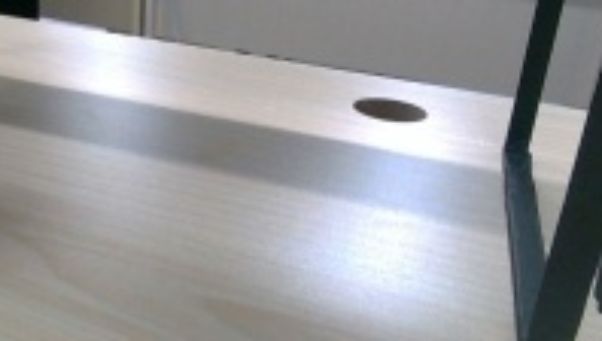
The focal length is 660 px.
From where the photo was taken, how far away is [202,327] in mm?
211

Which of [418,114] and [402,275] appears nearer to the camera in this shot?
[402,275]

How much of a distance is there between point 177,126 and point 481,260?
7.22 inches

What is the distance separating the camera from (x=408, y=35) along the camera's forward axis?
5.536 ft

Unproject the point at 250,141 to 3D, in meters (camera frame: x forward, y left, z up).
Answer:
(0.361, 0.028, 0.016)

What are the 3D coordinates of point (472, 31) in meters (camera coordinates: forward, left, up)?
(1.648, -0.410, 0.338)

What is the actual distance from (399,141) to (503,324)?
0.166 metres

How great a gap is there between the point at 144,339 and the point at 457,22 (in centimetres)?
156.3

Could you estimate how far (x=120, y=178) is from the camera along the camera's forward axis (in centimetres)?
30.3

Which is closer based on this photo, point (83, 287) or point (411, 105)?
point (83, 287)

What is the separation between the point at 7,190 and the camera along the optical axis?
280 mm

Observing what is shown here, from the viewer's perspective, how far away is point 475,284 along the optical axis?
25.3 cm

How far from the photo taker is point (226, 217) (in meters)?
0.279

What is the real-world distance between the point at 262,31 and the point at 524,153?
4.750 feet

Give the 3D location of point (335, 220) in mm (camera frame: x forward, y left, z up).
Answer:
(288, -14, -21)

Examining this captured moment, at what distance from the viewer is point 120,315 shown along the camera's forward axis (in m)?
0.211

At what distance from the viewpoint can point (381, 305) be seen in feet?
0.767

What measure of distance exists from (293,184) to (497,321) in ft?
0.388

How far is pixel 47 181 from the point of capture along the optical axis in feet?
0.958
